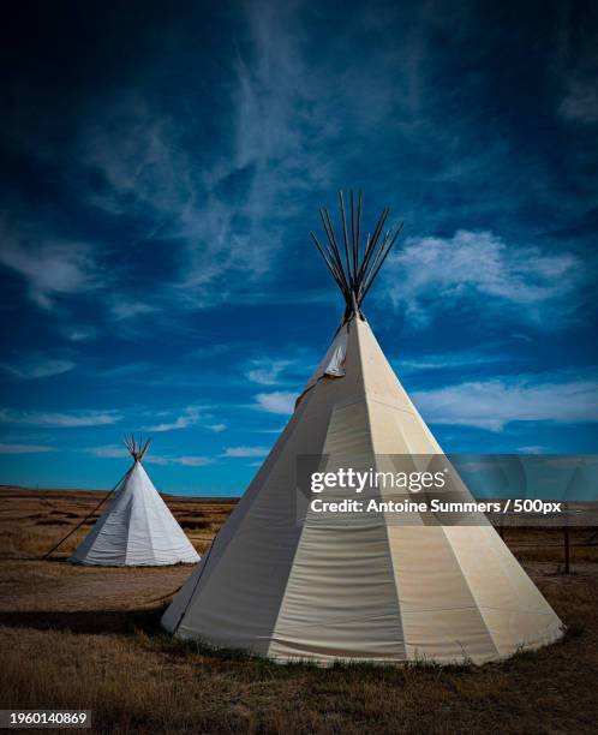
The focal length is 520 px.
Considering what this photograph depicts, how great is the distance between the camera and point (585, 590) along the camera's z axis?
10.9 meters

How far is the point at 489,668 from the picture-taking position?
5.18 metres

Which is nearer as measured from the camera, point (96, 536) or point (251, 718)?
point (251, 718)

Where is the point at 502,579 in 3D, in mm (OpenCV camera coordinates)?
(2420, 2520, 6230)

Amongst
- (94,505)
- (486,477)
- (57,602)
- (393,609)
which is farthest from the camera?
(94,505)

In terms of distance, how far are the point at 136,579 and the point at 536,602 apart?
390 inches

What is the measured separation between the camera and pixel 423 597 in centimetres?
546

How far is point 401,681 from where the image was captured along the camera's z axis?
4.79 metres

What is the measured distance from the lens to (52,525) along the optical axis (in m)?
31.4

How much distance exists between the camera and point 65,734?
3.77 m

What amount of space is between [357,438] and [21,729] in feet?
14.2

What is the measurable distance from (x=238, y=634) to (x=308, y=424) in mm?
2763

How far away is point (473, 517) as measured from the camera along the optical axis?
682cm

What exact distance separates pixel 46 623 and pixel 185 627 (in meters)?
2.72

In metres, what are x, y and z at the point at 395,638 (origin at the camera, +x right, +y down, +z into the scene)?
(0.96, 2.68, 5.19)

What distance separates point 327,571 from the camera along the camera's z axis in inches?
223

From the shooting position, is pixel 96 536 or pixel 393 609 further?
pixel 96 536

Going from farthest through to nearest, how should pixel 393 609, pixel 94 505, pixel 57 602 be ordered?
pixel 94 505 > pixel 57 602 > pixel 393 609

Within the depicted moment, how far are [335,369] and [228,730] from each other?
4.59 m

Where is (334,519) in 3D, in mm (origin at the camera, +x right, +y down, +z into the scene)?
(407, 1745, 6020)

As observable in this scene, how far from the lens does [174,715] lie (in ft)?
13.6

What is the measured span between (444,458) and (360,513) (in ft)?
6.12

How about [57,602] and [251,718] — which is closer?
[251,718]
